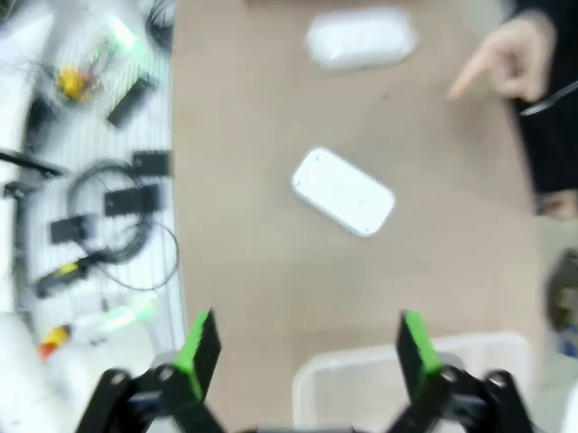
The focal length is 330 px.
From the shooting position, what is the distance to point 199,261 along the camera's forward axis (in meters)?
0.49

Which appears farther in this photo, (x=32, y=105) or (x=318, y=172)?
(x=32, y=105)

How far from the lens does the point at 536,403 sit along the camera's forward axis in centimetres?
122.3

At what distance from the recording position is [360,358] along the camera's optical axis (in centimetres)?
36.7

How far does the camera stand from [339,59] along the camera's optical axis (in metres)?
0.46

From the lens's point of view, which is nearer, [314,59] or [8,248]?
[314,59]

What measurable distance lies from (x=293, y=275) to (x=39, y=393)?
2.610 feet

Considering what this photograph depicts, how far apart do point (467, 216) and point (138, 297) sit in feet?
2.10

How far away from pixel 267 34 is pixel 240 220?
0.34m

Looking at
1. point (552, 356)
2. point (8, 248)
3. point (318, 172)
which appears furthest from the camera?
point (552, 356)

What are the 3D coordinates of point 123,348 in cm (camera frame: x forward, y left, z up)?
(51.7, 30.5, -22.9)

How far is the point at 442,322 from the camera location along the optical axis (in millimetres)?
451

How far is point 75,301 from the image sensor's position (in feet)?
2.07

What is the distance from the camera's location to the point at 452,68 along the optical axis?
0.49 m

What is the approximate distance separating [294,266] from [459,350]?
0.30 m

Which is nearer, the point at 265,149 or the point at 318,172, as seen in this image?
the point at 318,172

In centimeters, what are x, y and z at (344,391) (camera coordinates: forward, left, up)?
(45.4, -8.4, -25.9)

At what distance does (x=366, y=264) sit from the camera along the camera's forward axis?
1.536 ft

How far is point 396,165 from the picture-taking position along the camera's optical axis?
1.573 ft

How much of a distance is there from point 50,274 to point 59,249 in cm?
7.1

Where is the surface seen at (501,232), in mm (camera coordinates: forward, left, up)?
(457, -345, -14)

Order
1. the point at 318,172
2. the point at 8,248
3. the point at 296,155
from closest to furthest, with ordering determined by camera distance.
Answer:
1. the point at 318,172
2. the point at 296,155
3. the point at 8,248

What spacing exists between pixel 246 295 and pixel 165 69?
1.856ft
